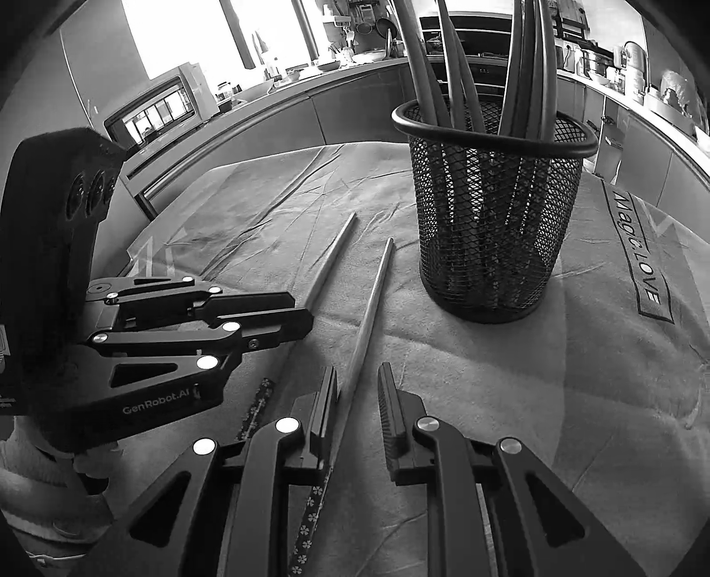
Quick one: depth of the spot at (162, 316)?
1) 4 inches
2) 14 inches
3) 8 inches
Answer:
1
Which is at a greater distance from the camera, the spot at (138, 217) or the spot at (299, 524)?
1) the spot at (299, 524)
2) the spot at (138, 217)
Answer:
2
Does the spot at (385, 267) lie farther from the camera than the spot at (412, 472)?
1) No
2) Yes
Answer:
2
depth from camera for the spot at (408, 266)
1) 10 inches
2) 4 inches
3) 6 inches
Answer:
3
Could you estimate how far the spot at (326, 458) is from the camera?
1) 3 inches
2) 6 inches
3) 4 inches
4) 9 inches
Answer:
1
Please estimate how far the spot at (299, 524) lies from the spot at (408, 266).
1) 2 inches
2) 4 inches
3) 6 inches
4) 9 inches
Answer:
3
